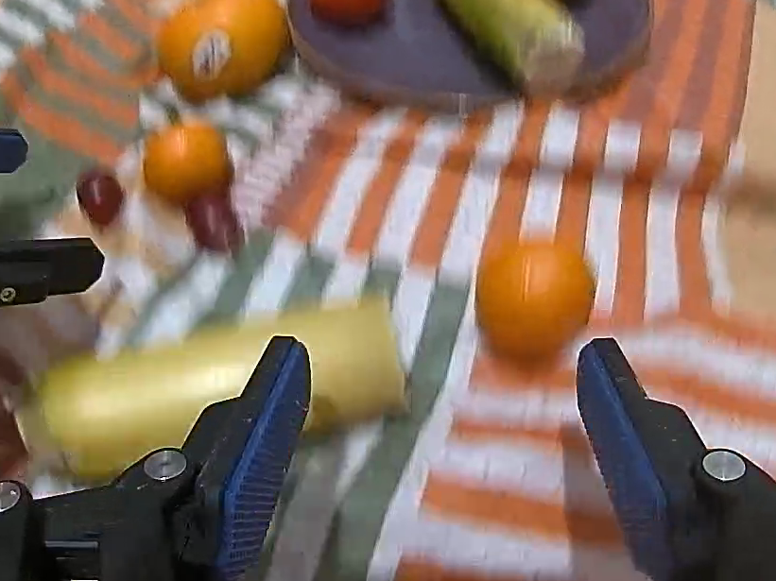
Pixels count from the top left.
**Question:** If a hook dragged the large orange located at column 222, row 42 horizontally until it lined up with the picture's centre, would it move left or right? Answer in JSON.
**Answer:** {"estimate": "right"}

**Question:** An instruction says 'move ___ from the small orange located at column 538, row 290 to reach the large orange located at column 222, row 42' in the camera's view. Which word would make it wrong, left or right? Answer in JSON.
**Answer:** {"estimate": "right"}

